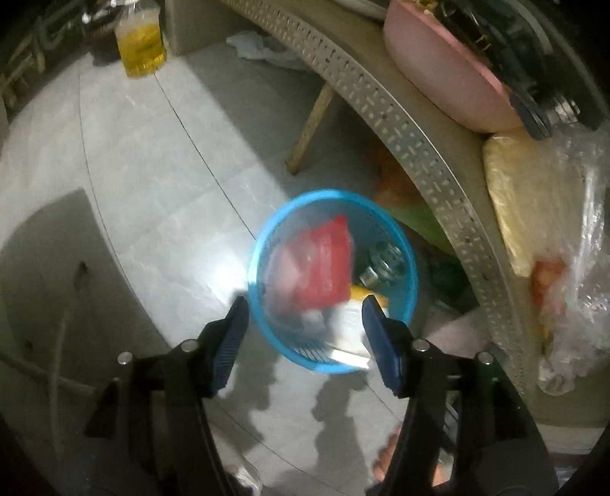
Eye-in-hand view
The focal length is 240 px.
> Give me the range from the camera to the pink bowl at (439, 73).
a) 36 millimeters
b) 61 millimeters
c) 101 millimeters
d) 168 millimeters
d
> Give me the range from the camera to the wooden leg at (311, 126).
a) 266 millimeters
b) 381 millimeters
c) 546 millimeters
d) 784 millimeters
b
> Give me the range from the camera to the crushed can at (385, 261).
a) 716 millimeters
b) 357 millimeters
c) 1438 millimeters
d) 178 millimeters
b
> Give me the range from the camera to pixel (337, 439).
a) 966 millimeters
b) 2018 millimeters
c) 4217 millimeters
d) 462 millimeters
d
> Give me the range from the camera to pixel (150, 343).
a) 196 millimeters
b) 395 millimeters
b
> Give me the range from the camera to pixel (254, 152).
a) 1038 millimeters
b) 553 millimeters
b
